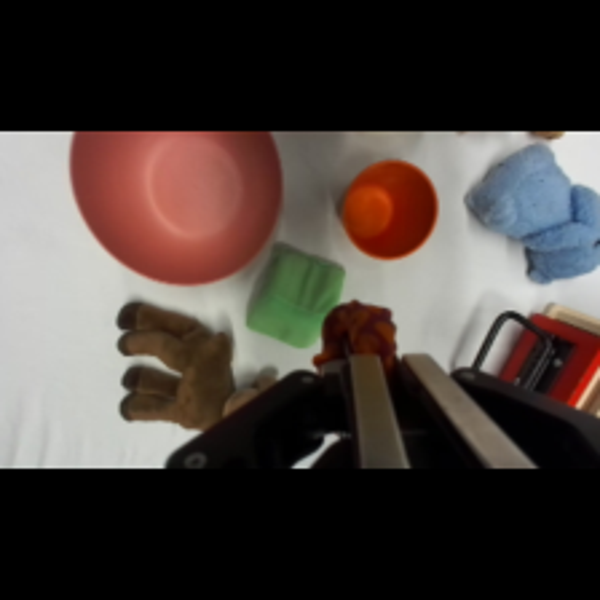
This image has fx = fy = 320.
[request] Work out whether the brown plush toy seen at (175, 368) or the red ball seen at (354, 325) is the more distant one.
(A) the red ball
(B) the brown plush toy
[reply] (B)
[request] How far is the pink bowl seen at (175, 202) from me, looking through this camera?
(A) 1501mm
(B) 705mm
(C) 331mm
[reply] (C)
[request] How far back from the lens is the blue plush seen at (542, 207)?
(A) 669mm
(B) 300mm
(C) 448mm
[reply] (B)
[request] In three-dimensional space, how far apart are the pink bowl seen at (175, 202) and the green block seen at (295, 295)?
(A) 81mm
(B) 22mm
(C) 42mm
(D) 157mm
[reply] (D)
